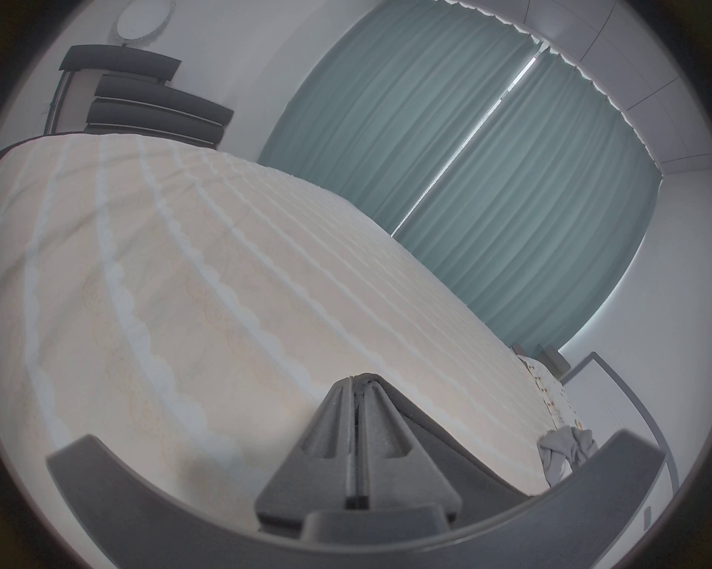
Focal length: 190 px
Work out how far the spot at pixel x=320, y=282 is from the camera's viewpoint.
9.9in
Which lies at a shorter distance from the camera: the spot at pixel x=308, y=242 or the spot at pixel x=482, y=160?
The spot at pixel x=308, y=242
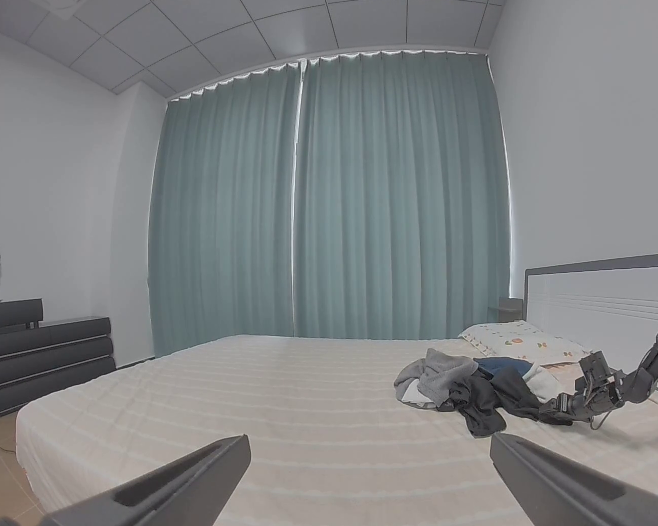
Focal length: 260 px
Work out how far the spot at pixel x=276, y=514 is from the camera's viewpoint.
10.9in
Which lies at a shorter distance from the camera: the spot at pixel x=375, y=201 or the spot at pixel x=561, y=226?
The spot at pixel x=561, y=226
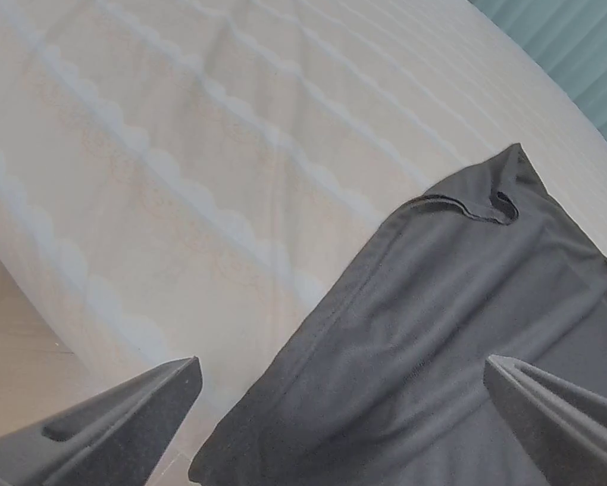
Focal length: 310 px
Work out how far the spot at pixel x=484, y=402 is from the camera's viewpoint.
6.9in
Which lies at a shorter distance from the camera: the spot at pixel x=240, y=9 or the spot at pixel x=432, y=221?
The spot at pixel x=432, y=221
